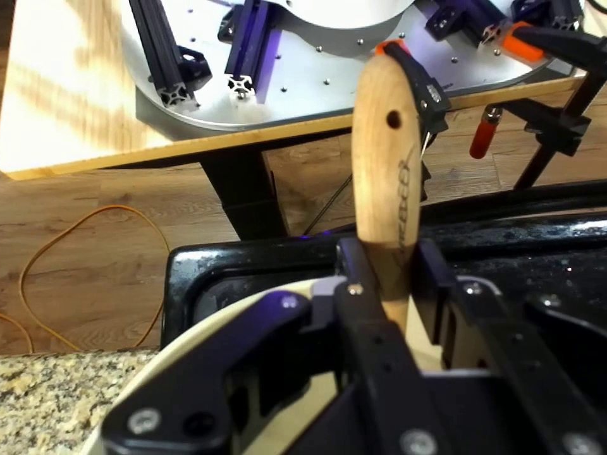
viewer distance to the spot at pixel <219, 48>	45.0 centimetres.
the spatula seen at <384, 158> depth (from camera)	15.3 centimetres.
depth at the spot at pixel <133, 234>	140.1 centimetres.
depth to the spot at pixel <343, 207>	137.9 centimetres.
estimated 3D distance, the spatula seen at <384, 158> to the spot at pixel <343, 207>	123.0 centimetres.
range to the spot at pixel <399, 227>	16.0 centimetres.
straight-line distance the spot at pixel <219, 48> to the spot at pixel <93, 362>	30.6 centimetres.
